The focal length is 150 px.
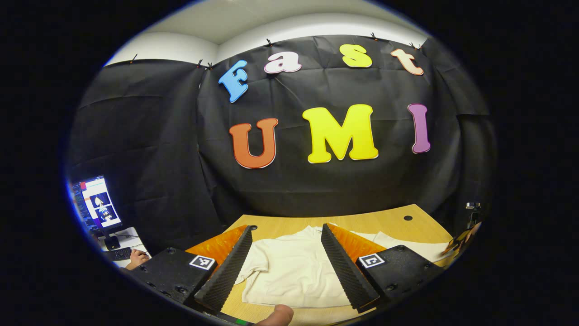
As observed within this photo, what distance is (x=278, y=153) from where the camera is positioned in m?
0.72

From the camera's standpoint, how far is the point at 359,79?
55.6 centimetres

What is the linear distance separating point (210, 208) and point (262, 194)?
0.46 metres

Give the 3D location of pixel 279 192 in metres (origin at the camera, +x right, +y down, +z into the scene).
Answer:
(-0.047, 0.160, 0.744)

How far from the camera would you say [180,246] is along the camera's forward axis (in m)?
0.64

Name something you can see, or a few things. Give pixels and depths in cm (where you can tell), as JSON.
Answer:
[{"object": "wooden table", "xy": [384, 217], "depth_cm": 57.5}, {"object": "monitor", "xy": [96, 203]}]

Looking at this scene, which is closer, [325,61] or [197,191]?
[325,61]

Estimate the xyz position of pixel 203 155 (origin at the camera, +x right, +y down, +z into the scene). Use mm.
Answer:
(-560, -80, 836)

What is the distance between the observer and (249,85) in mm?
727

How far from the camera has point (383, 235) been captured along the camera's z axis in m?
0.43

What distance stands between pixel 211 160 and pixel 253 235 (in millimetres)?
567

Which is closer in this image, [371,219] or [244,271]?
[244,271]

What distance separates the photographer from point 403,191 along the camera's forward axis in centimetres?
58.5

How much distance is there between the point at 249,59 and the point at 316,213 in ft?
3.84

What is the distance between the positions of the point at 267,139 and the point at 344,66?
637mm

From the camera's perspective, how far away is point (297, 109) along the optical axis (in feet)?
2.16

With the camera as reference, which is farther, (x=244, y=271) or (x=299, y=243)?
(x=299, y=243)

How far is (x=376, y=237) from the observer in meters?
0.43
